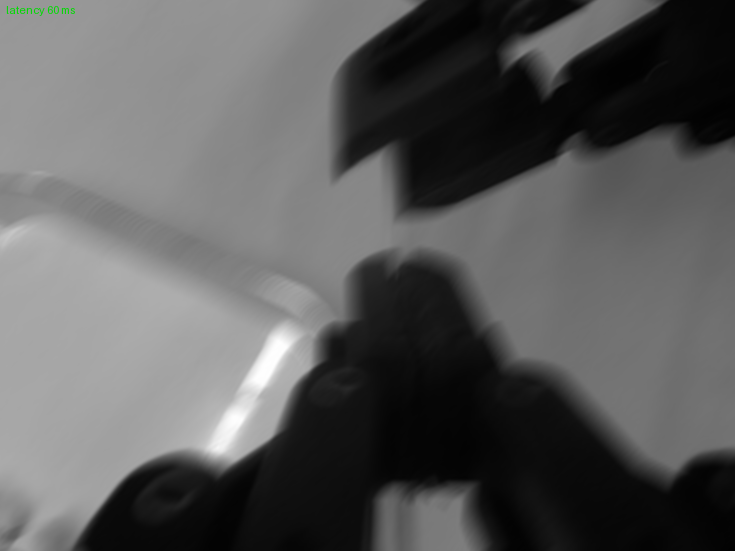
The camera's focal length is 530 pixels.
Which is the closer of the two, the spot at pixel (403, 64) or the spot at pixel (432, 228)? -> Looks like the spot at pixel (403, 64).
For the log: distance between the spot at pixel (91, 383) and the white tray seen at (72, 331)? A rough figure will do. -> Straight line: 2 cm.
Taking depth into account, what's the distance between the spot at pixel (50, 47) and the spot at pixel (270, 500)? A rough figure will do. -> The distance is about 23 cm.
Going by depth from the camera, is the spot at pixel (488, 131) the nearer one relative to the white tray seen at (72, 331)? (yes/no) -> yes
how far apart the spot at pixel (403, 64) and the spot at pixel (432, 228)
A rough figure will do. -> ~9 cm
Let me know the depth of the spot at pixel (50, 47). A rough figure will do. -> Maybe 21 cm.
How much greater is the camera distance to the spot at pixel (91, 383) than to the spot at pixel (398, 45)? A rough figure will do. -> Something like 7 cm.
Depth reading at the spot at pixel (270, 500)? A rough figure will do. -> I'd say 5 cm.
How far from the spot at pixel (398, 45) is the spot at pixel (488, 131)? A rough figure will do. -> About 3 cm apart.
